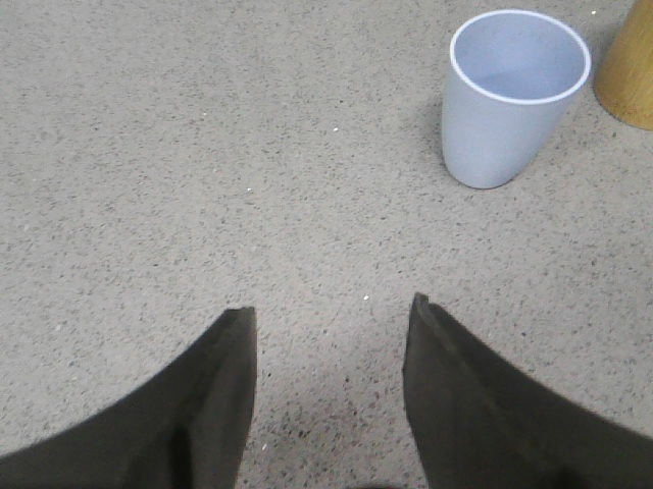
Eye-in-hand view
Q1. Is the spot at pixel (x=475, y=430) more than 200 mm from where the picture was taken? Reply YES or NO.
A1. NO

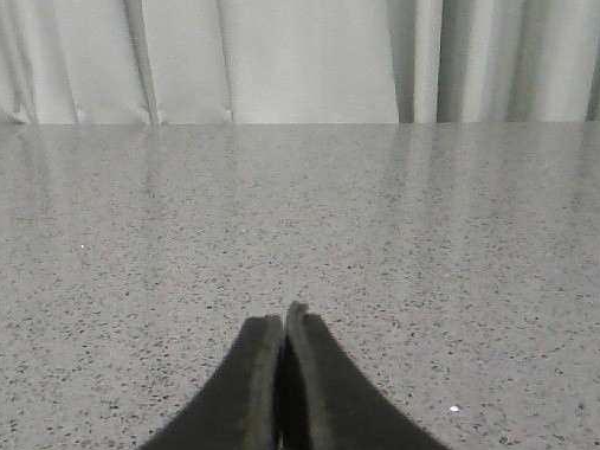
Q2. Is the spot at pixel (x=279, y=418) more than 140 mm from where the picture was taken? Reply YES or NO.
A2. NO

